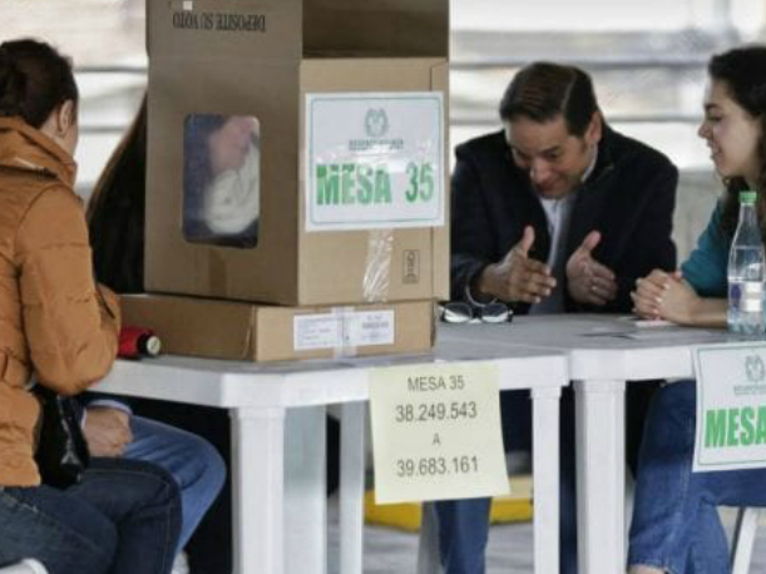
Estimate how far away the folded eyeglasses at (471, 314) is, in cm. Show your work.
Edges: (439, 312), (512, 312)
True size ≈ 13.5 cm
Size in pixels = 512 − 439 = 73 px
Focal length ≈ 4820 px
Distance from the camera = focal length × true size ÷ size in pixels = 4820 × 13.5 ÷ 73 = 891.4 cm
